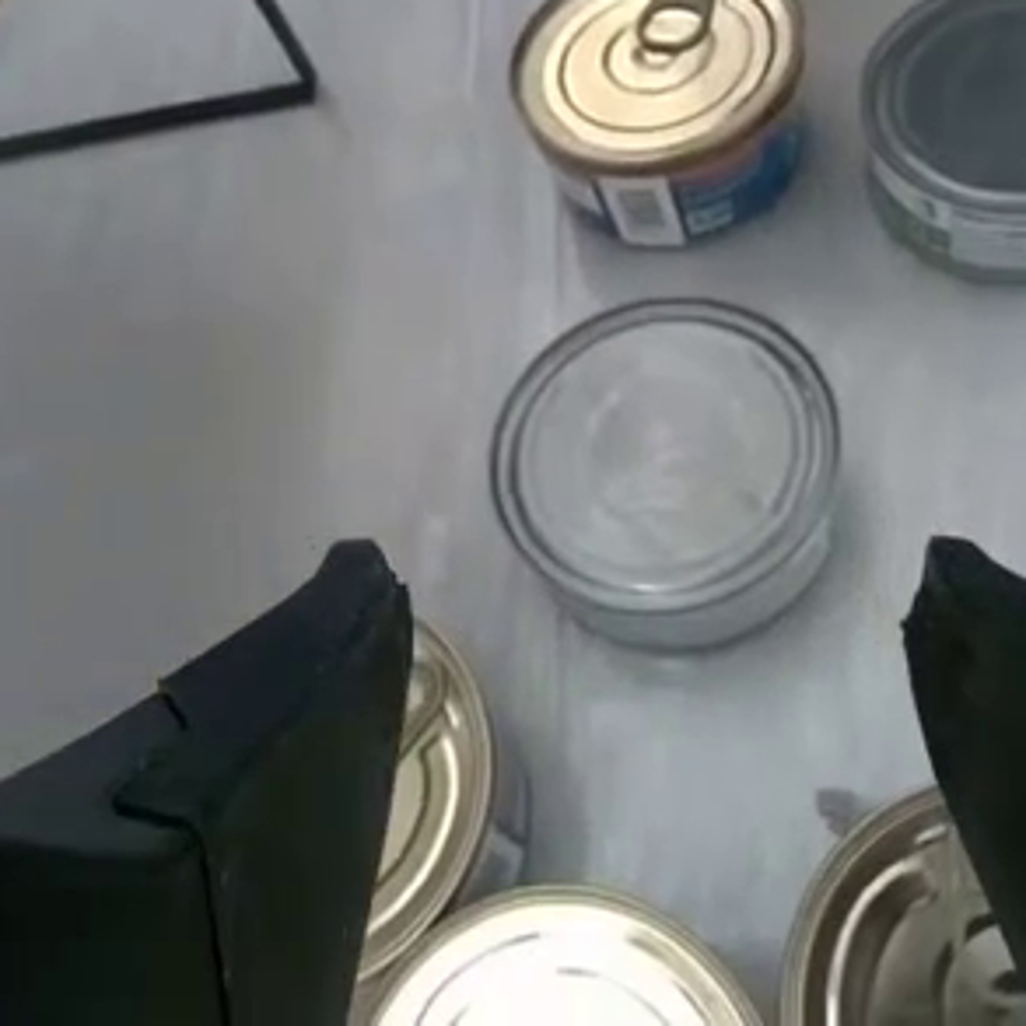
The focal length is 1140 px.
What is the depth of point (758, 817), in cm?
25.9
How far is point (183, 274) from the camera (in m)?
0.397
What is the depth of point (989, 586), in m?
0.092
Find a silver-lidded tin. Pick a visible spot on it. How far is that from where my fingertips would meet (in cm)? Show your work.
Where the fingertips would meet: at (655, 606), depth ~ 11.0 cm
Silver-lidded tin: at (663, 470), depth ~ 27.3 cm
Forward = object depth - fingertip depth = 27.3 - 11.0 = 16.3 cm
Right of the fingertips ~ 1.7 cm
Down from the fingertips ~ -0.4 cm
Straight-line distance = sqrt(forward**2 + right**2 + down**2) = sqrt(16.3**2 + 1.7**2 + (-0.4)**2) = 16.4 cm
